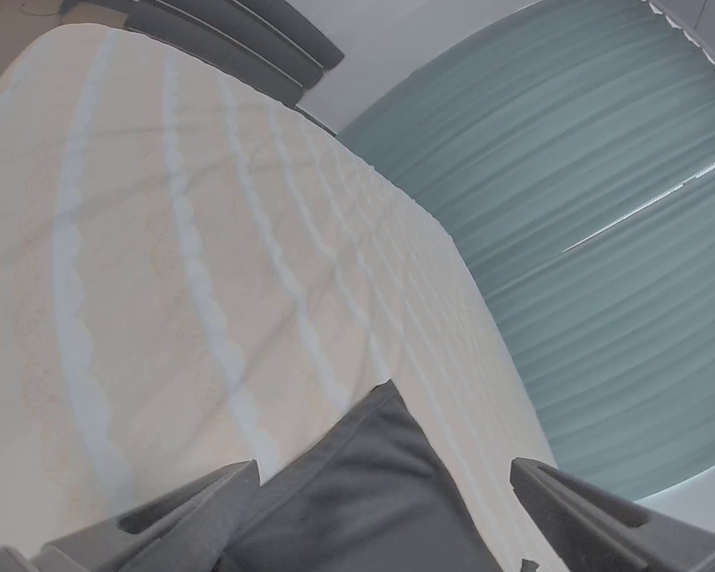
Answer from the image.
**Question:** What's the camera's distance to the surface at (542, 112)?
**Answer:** 51.8 in

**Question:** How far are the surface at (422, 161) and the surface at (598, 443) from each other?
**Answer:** 82.3 in

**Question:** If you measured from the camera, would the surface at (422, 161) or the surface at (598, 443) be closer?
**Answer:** the surface at (598, 443)

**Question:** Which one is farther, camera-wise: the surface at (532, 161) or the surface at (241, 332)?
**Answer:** the surface at (532, 161)

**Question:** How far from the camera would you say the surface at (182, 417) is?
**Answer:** 4.4 in

